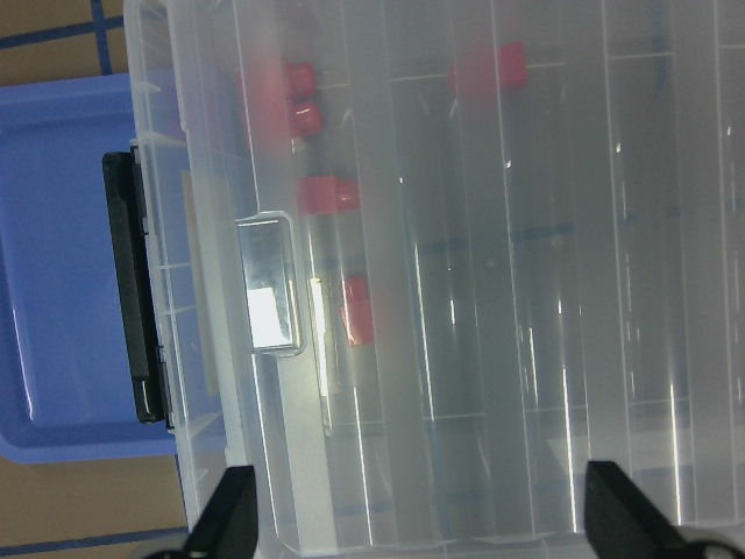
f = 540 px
What left-right and up-down translation of the end effector aligns it with the black latch at pixel (122, 177), leaving depth alone in mm? Count right and down as positive. -173, -102
How far past the fingertips, in the pointing direction, is the black latch at pixel (122, 177) in mm? 192
